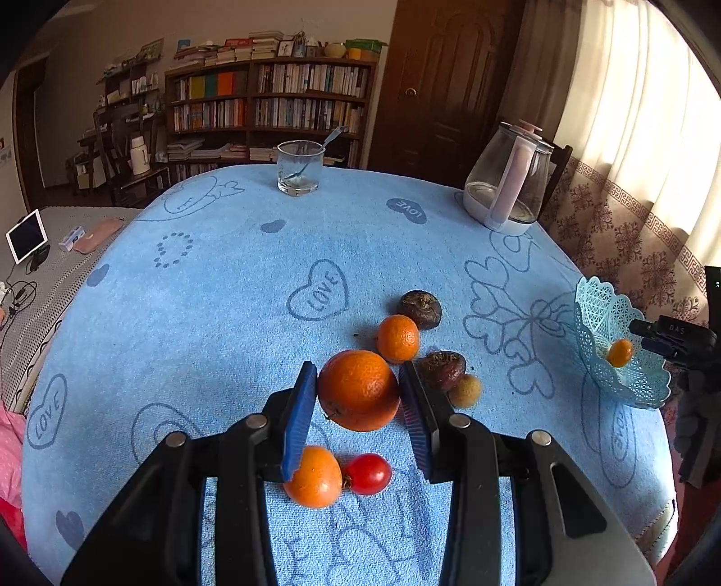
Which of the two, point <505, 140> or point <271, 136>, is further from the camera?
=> point <271, 136>
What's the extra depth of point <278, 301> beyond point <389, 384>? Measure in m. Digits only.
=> 0.142
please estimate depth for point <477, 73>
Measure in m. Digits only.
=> 1.312
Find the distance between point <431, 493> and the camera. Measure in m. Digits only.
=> 0.151
